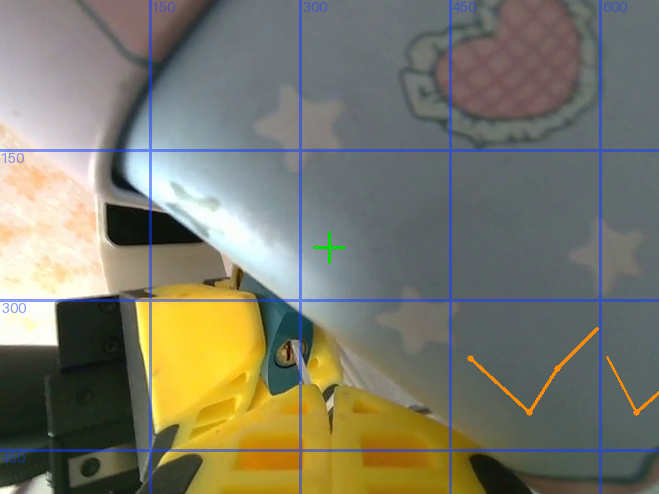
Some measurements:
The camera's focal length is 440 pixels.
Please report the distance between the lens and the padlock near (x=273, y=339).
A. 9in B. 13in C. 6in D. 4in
D
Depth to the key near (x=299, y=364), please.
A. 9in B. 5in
B
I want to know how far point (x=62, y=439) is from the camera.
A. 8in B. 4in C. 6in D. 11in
C
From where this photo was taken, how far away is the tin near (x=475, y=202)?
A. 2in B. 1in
A
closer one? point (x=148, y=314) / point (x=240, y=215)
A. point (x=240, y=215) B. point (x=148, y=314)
A
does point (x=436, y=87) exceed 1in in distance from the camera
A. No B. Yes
B
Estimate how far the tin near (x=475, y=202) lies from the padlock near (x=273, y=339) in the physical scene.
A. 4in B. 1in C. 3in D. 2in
C
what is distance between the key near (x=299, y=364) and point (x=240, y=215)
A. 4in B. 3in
B
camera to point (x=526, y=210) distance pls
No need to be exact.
2in
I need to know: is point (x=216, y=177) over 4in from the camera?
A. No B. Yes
A
